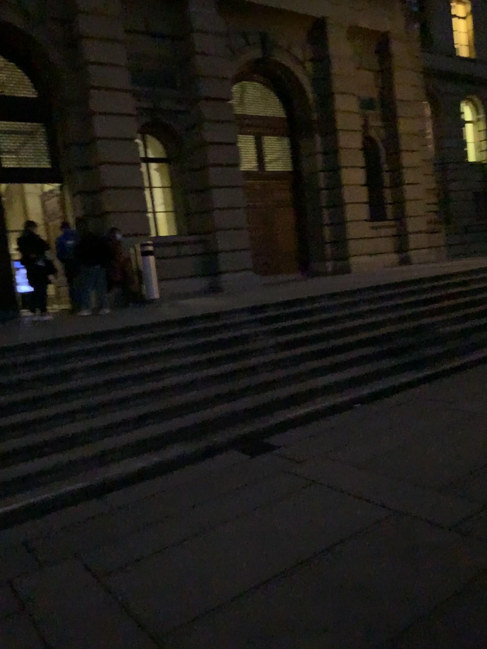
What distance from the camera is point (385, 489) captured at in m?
3.70

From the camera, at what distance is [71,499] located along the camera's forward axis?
414 centimetres

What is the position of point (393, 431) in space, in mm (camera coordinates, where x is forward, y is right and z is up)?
(4828, 1345, -1014)

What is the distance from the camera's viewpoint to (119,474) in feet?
14.6

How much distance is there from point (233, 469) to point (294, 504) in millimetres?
900

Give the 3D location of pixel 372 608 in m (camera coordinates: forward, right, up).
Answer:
(2.47, 0.59, -1.33)

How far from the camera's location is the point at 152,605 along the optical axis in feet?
8.83

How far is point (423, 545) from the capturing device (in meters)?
2.94

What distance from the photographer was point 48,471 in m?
4.49

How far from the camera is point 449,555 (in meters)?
2.81

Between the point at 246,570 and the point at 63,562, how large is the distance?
113 centimetres

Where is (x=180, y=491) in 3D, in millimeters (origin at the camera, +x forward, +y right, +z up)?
(4094, -471, -1320)

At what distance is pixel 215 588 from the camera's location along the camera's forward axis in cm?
278

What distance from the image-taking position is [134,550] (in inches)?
129
